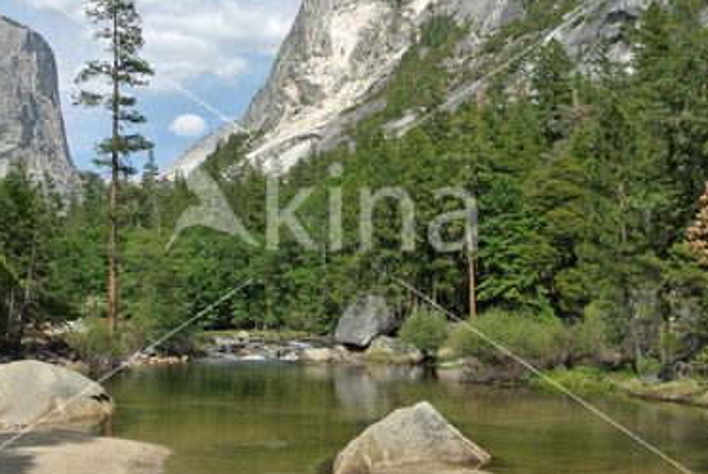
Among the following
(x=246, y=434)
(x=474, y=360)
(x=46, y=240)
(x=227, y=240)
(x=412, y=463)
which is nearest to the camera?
(x=412, y=463)

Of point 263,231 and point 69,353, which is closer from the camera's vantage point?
point 69,353

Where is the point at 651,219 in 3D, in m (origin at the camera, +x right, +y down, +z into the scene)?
(11.89, -0.70, 31.17)

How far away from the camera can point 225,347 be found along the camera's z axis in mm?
50035

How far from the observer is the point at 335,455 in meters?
16.0

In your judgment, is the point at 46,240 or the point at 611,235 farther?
the point at 46,240

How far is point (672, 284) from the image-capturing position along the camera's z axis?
96.0 feet

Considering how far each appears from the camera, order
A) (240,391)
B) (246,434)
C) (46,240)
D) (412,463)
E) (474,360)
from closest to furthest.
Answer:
(412,463)
(246,434)
(240,391)
(474,360)
(46,240)

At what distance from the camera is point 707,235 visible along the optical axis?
2919 centimetres

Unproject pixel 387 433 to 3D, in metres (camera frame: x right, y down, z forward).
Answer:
(0.64, 3.79, 15.08)

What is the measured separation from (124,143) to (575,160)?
2645 centimetres

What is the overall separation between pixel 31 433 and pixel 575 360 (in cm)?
2396

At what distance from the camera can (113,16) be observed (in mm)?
35685

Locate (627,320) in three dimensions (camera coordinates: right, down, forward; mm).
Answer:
(10734, 3279, 30826)

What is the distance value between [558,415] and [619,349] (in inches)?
423

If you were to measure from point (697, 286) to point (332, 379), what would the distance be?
49.0 feet

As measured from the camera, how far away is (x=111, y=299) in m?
35.0

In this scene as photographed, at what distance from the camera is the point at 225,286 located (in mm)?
65594

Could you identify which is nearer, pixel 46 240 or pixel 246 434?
pixel 246 434

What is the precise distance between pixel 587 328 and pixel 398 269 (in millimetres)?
19696

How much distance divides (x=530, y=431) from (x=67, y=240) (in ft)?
145

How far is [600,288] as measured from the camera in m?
32.1

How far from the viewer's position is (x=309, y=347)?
161 feet
